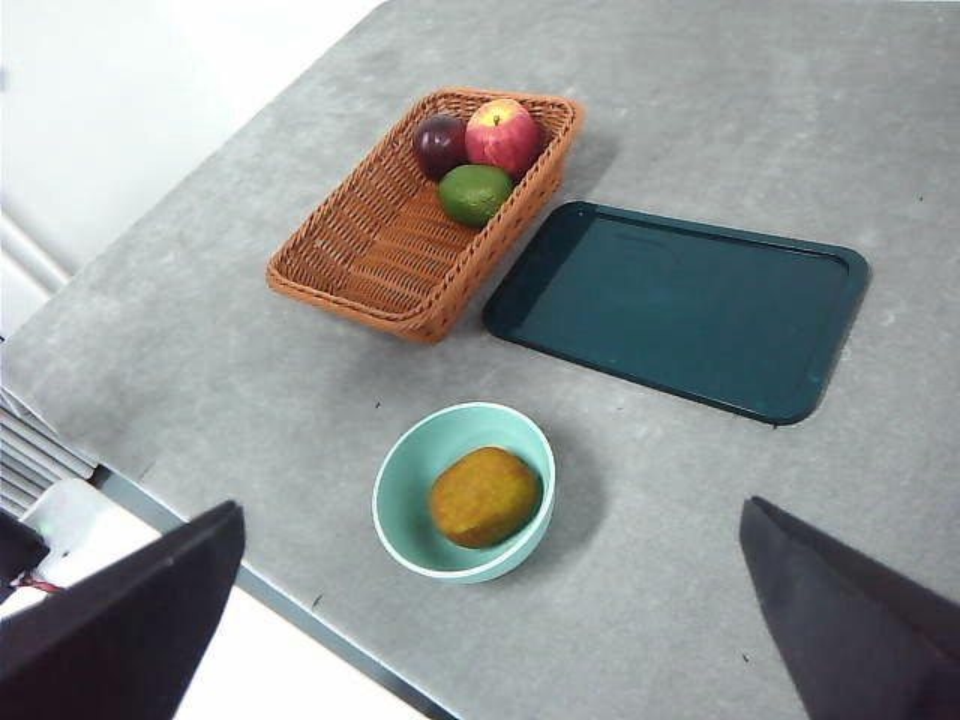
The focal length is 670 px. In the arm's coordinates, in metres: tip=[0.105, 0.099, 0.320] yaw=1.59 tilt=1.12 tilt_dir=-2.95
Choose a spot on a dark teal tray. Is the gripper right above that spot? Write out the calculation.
Dark teal tray: pixel (677, 306)
Spot straight below the gripper: below the picture
Offset right in the picture: about 0.056 m
Offset up in the picture: about 0.319 m
Picture right, in the arm's axes = (cos(yaw), sin(yaw)) = (cos(1.59), sin(1.59)) = (-0.019, 1.000)
Picture up, in the arm's axes = (-sin(yaw), cos(yaw)) = (-1.000, -0.019)
Move = offset right * picture right + offset up * picture up = 0.056 * (-0.019, 1.000) + 0.319 * (-1.000, -0.019) = (-0.320, 0.050) m
Target = tip + move = (0.105, 0.099) + (-0.320, 0.050) = (-0.215, 0.149) m
Length of the move = sqrt((-0.320)^2 + 0.050^2) = 0.324 m
Lined up (within 0.02 m)? 0.324 >= 0.02, so no
